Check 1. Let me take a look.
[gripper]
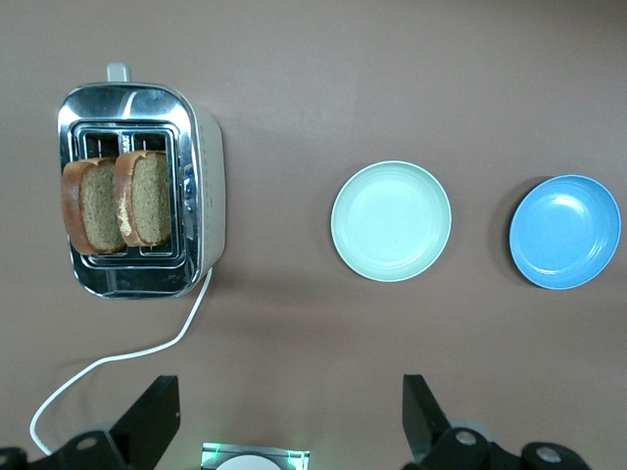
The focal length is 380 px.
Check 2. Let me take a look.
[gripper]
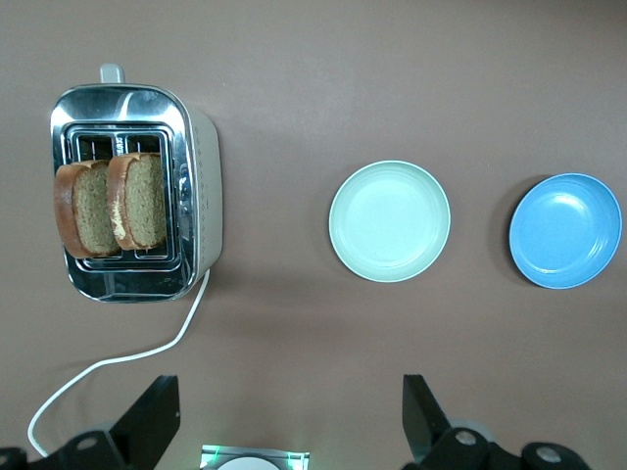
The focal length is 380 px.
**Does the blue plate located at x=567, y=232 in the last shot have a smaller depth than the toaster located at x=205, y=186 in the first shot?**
No.

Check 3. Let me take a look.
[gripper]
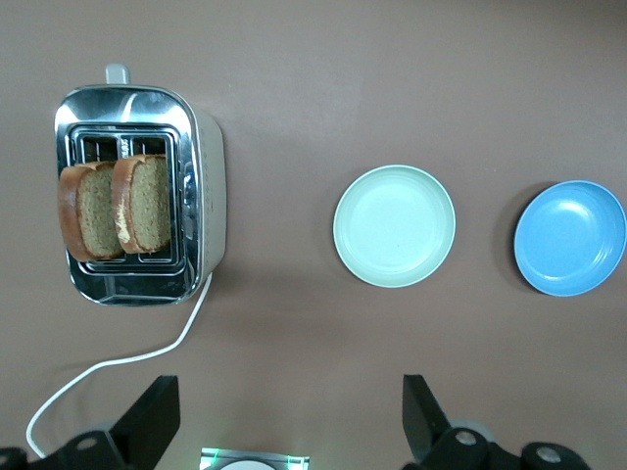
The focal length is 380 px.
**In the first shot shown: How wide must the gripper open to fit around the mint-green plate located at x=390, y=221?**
About 20.1 cm.

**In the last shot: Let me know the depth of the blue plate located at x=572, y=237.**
About 64.5 cm.

